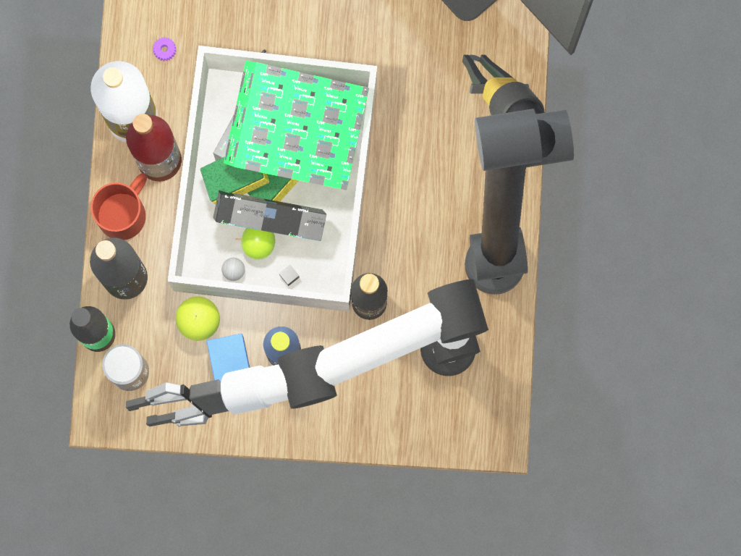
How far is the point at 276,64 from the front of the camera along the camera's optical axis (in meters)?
3.895

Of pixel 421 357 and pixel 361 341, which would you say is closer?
pixel 361 341

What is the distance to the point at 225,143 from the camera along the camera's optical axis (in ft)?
12.775

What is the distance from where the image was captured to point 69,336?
184.66 inches

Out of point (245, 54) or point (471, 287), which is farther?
point (245, 54)

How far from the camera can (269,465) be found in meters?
4.653

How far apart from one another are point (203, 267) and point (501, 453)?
59.3cm

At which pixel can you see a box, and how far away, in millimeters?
[296,125], 3791 millimeters

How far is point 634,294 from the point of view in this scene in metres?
4.703

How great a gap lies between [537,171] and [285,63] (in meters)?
0.470

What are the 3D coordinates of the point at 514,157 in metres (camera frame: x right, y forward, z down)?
(0.204, 3.297, -0.171)

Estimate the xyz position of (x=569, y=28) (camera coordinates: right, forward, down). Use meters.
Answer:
(0.324, 3.773, -0.405)

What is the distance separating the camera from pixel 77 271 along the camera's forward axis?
15.450 ft

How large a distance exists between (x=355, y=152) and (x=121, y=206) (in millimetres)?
409

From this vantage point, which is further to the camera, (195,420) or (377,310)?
(377,310)

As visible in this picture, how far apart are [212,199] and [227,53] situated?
0.804 feet

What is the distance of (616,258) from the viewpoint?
15.463 ft

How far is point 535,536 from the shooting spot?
15.200 ft
